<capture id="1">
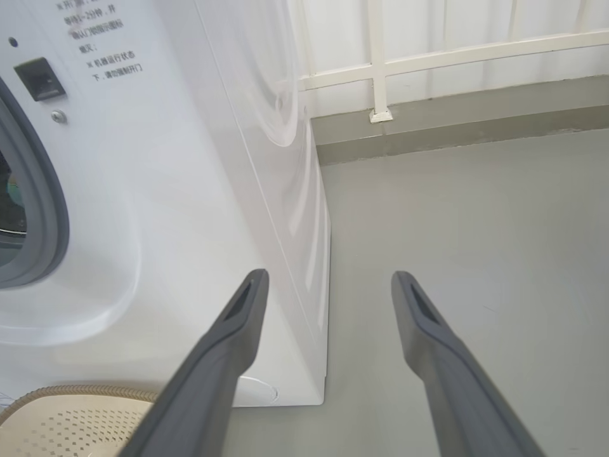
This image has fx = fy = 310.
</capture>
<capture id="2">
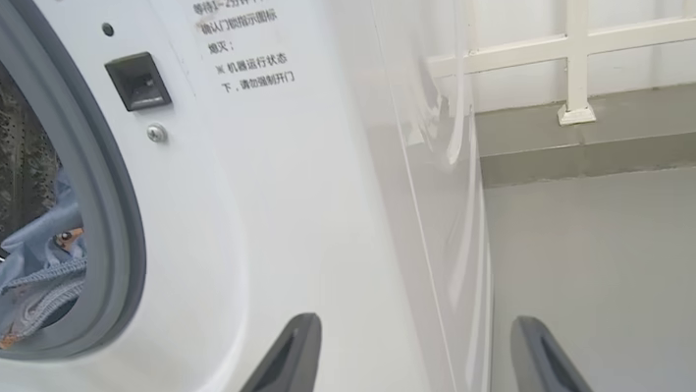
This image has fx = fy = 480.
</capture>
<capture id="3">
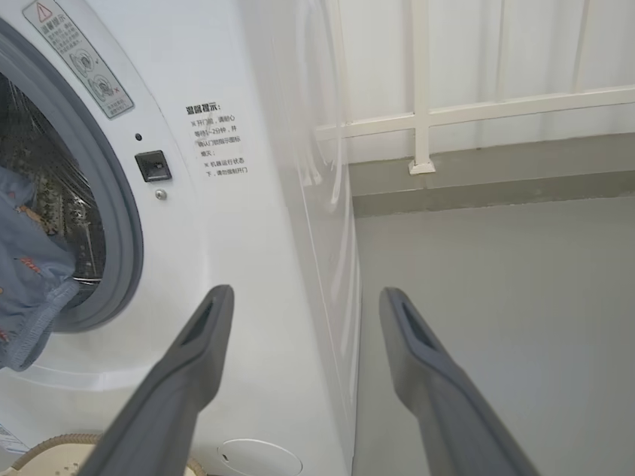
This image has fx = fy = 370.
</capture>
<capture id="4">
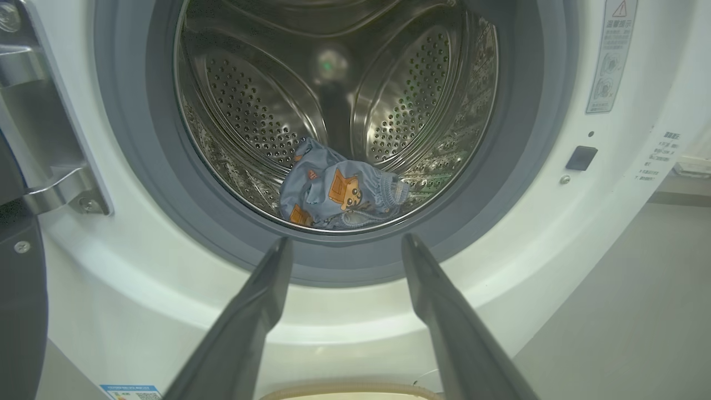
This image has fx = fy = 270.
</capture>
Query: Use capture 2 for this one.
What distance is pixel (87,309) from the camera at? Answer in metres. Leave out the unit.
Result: 0.309
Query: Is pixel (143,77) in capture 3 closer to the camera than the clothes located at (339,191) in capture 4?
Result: yes
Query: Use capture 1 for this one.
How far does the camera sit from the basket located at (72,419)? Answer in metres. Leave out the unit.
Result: 0.429
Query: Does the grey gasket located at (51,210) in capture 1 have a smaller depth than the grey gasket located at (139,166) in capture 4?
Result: no
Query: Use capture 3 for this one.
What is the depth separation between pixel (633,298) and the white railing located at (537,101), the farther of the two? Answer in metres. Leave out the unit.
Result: 0.261
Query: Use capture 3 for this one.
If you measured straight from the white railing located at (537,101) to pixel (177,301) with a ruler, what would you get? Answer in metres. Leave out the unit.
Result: 0.977
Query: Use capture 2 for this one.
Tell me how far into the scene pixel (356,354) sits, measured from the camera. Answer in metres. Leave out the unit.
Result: 0.242
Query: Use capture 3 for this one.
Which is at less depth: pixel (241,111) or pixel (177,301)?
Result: pixel (241,111)
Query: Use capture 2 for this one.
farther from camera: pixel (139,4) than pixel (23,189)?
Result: no
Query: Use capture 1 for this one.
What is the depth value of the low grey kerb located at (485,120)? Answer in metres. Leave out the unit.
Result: 0.850
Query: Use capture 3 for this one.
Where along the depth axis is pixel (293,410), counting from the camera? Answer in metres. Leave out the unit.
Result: 0.370
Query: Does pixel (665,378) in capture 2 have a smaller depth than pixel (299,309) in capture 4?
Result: no
